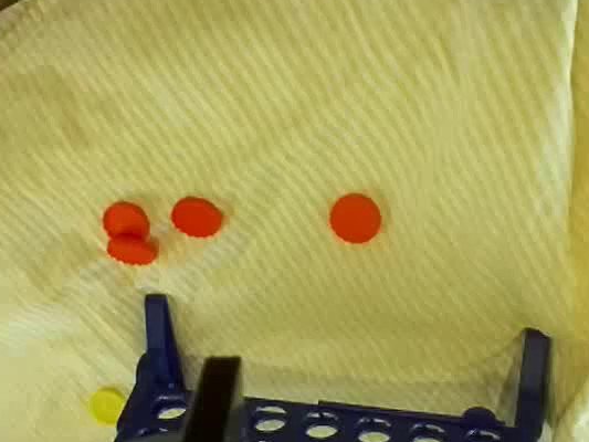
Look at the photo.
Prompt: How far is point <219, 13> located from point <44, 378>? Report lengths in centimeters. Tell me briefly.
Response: A string stretched from point <219, 13> to point <44, 378> would measure 32.8 centimetres.

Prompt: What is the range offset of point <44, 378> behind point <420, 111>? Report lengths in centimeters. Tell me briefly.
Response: From the viewpoint, point <44, 378> is farther than point <420, 111> by approximately 17.0 centimetres.

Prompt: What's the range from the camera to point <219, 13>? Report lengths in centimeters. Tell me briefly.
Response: From the lens, point <219, 13> is about 46.0 centimetres away.

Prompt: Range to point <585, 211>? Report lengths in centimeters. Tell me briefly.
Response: Point <585, 211> is at a depth of 45.0 centimetres.

